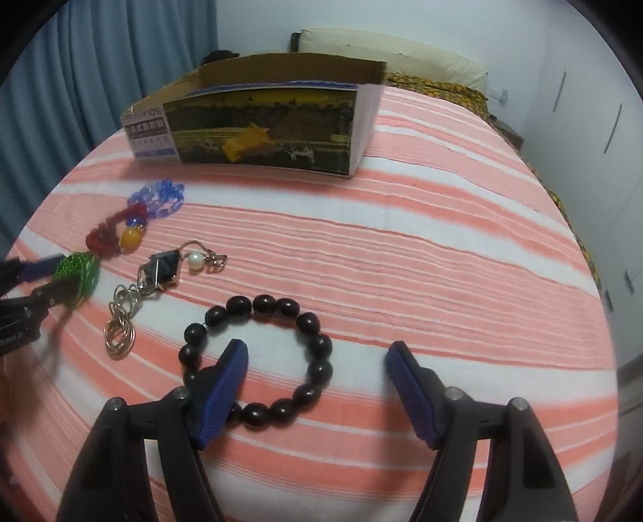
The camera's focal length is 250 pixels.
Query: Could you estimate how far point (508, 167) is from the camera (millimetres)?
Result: 258 mm
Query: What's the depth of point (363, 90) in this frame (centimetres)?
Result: 14 cm
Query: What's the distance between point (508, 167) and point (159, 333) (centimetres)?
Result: 45 cm
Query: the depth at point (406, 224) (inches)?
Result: 7 in
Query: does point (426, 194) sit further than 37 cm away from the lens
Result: no
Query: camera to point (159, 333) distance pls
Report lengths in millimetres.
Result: 121 mm
